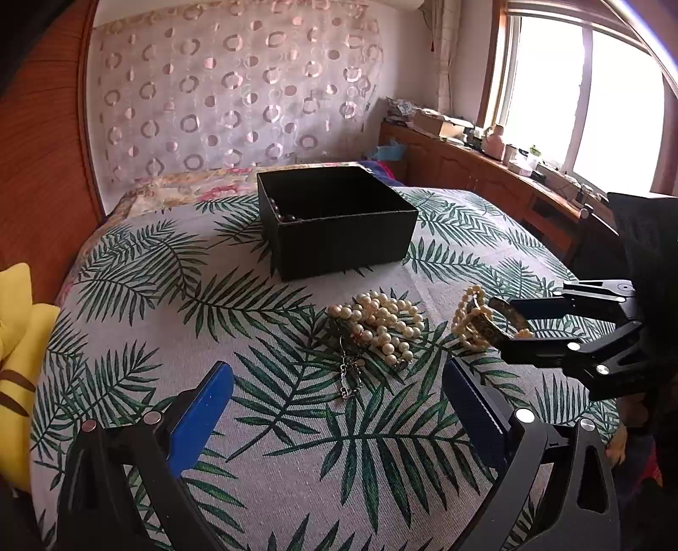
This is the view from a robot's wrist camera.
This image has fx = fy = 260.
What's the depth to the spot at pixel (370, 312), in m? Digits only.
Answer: 0.183
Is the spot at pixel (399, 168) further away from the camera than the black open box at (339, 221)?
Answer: yes
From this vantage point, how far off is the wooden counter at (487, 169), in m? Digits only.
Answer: 1.216
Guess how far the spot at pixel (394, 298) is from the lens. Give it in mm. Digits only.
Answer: 219
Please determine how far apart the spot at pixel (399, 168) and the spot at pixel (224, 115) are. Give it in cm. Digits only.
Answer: 141.0
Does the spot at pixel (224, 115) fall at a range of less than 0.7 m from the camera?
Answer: no
